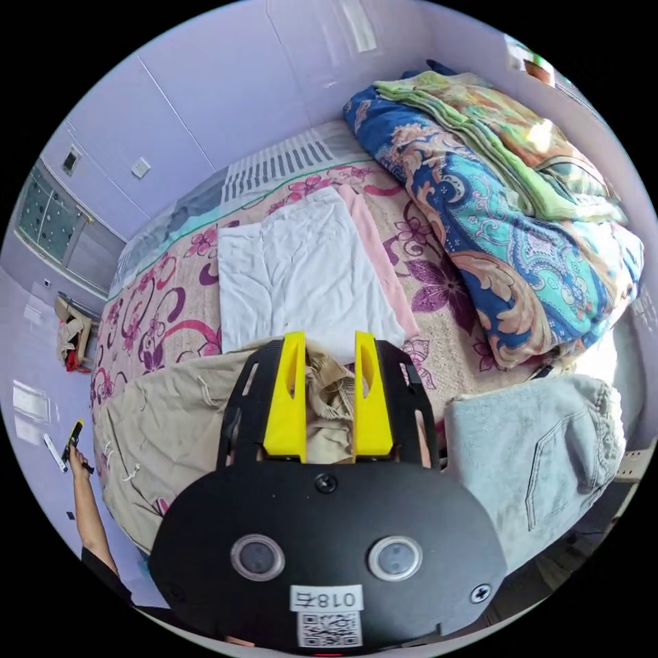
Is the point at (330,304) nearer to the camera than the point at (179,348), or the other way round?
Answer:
the point at (330,304)
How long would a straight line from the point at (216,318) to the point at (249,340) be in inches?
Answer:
5.5in
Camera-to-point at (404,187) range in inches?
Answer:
14.2in
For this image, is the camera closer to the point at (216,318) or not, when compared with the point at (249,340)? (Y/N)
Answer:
N
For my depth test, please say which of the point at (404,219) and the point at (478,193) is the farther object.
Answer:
the point at (404,219)
